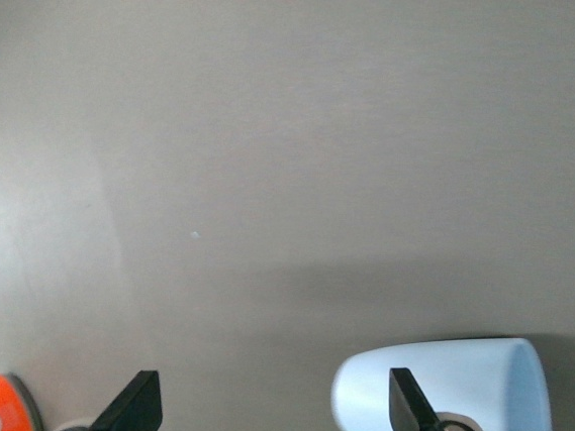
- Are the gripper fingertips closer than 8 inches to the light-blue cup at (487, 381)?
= Yes
